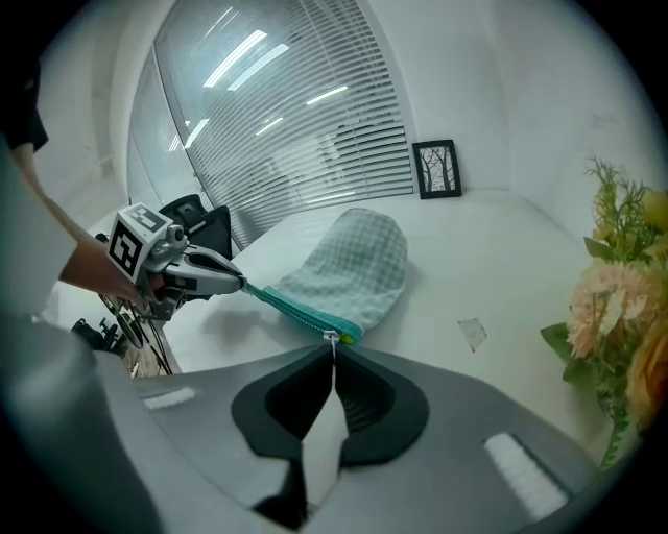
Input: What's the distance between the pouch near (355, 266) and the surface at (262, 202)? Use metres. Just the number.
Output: 0.718
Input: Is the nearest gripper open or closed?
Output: Closed, or nearly so
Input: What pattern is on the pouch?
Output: It has a checkered gingham pattern.
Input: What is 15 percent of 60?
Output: Nine
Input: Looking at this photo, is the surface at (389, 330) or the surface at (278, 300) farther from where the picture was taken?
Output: surface at (278, 300)
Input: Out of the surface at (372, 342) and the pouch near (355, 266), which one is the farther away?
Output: pouch near (355, 266)
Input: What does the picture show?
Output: A fisheye view of a white table where grippers hold a checkered zip pouch, with flowers, a framed tree picture and a window with blinds around it.
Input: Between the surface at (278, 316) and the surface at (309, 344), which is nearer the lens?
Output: surface at (309, 344)
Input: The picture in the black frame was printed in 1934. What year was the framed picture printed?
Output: It was printed in 1934.
